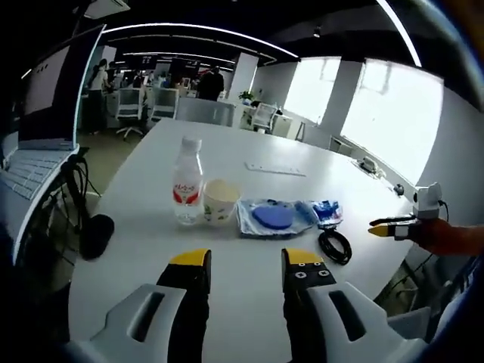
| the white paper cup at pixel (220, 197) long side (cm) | 9 |
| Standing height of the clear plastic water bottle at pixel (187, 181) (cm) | 17 |
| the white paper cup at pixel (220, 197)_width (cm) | 6 |
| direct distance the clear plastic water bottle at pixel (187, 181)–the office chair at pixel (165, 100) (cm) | 256 |
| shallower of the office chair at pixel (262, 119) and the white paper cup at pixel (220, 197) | white paper cup |
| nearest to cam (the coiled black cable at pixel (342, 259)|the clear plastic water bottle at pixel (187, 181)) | clear plastic water bottle |
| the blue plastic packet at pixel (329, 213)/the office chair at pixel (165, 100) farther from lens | office chair |
